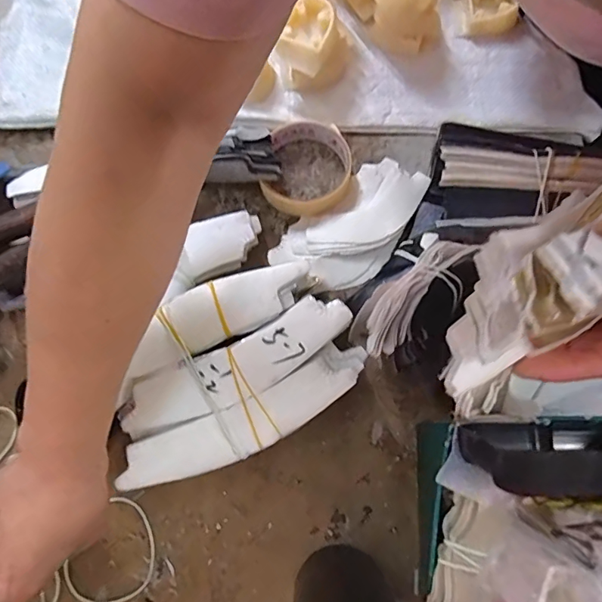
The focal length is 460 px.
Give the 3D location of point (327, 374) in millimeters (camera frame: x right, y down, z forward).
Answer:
(17, 48, 301)

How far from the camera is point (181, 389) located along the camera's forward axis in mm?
295

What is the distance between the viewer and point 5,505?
0.847ft

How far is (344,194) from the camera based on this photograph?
1.346 feet

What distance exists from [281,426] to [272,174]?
0.682 feet

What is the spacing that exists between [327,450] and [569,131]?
0.365m

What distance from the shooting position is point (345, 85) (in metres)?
0.447

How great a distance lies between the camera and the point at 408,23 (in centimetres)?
43.3

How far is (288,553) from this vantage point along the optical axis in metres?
0.335

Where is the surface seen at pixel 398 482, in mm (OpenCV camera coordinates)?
(74, 137, 346)

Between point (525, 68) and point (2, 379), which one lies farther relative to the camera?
point (525, 68)

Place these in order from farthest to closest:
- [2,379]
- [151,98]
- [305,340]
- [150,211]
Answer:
1. [2,379]
2. [305,340]
3. [150,211]
4. [151,98]

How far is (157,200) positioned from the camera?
206mm

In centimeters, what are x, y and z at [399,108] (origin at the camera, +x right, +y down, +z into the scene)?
(9.5, -18.4, 43.9)

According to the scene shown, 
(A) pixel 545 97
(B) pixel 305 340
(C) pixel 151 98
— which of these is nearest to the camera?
(C) pixel 151 98

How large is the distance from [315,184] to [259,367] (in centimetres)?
19.9

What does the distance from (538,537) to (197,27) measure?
0.889 ft

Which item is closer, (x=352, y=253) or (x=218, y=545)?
(x=218, y=545)

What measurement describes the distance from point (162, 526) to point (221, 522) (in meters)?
0.044

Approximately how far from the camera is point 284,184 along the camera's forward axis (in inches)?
16.53

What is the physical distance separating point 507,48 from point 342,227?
0.850ft

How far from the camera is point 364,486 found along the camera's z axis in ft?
1.136

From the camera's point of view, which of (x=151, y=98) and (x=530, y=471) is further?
(x=530, y=471)
